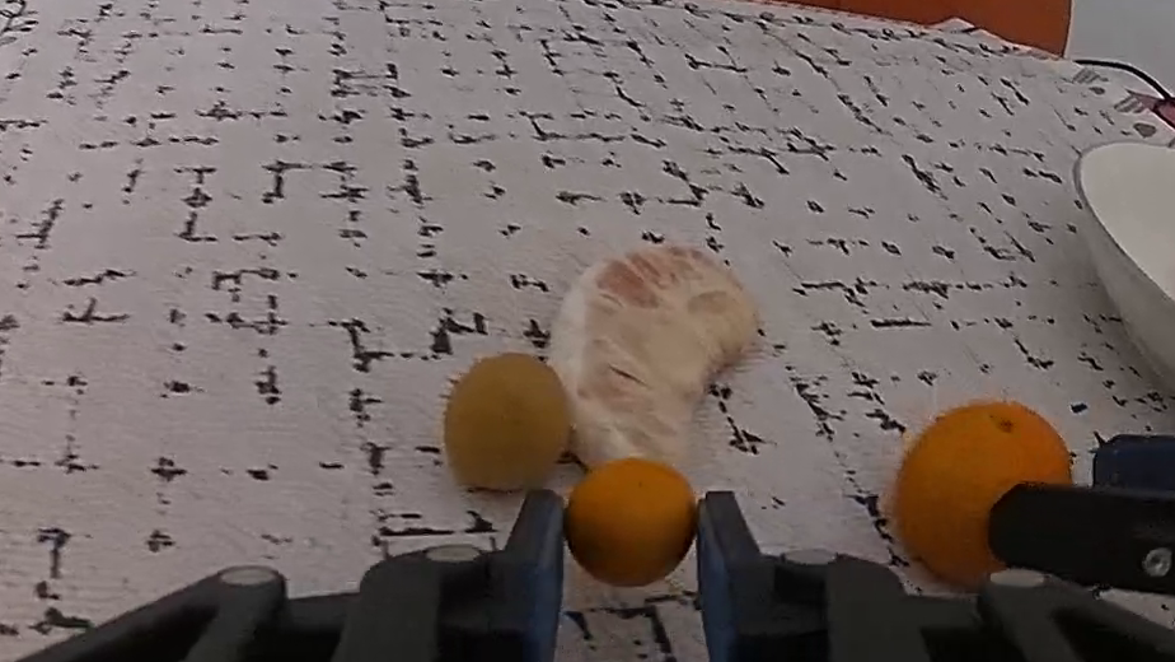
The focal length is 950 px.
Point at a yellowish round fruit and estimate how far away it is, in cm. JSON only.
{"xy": [633, 506], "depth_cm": 14.6}
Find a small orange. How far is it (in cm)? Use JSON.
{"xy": [973, 453], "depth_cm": 18.9}
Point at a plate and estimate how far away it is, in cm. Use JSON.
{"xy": [1150, 201], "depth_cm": 35.2}
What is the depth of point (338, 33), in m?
0.38
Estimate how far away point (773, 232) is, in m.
0.30
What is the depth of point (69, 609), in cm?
14.4
